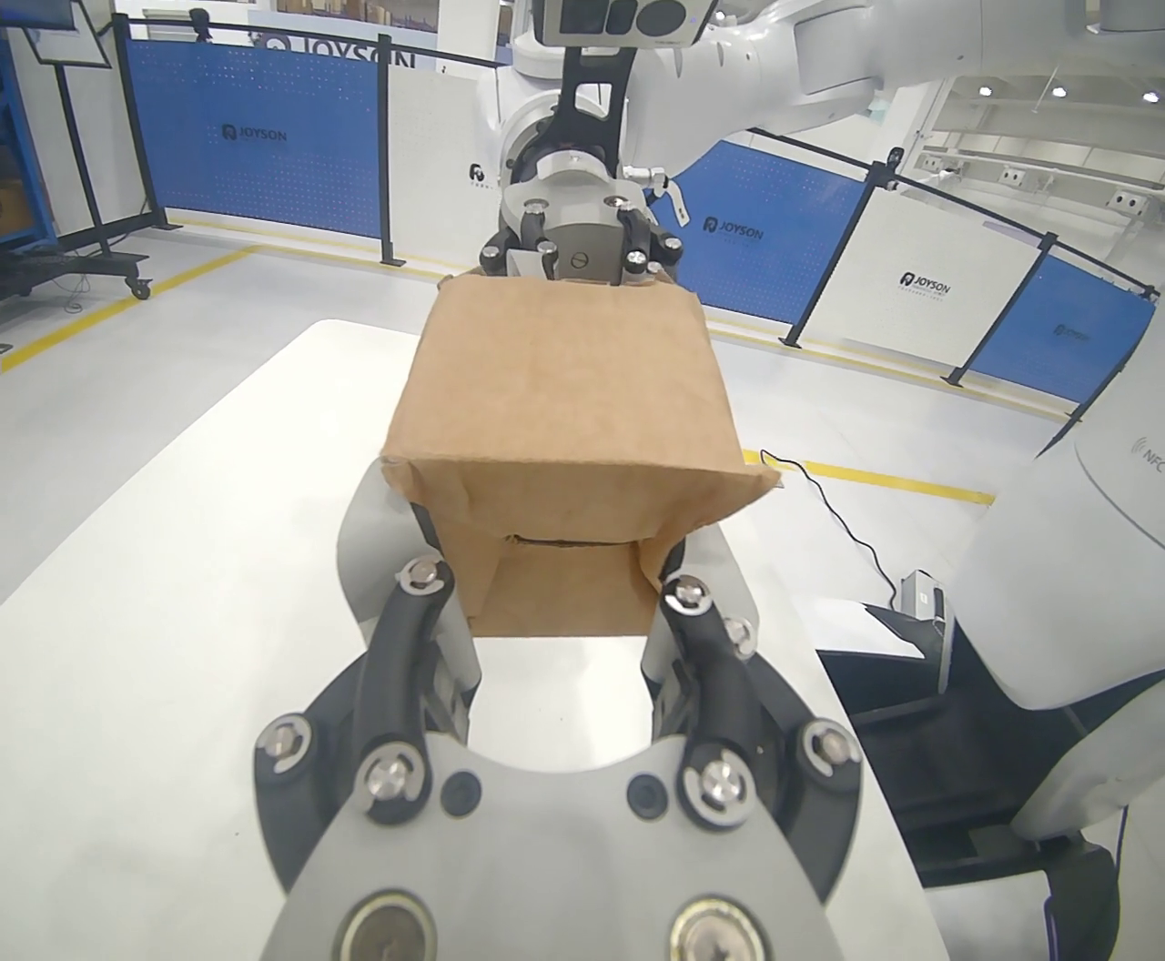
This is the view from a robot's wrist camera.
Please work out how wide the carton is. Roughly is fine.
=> 77 millimeters
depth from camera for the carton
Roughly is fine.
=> 100 millimeters
